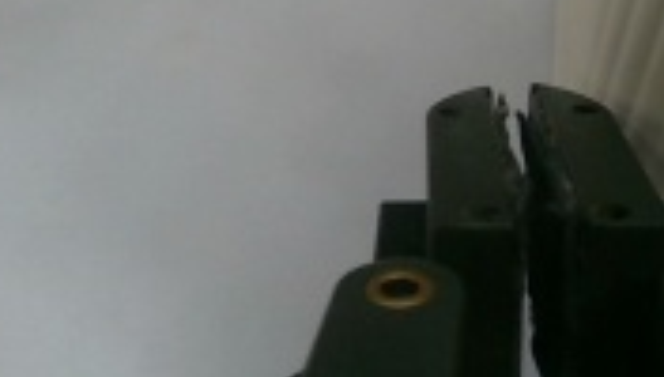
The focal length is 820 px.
> Estimate the distance from the camera to pixel (5, 314). Report lengths in centimeters. A rough figure will do. Leave out the unit.
14
> What's the range from the camera to pixel (152, 205)? Report lengths in centimeters. A rough figure will do. Leave out the unit.
15
> From pixel (5, 314), how far is pixel (405, 43)? Report lengths in centimeters. A rough figure will do. Leave out the unit.
9
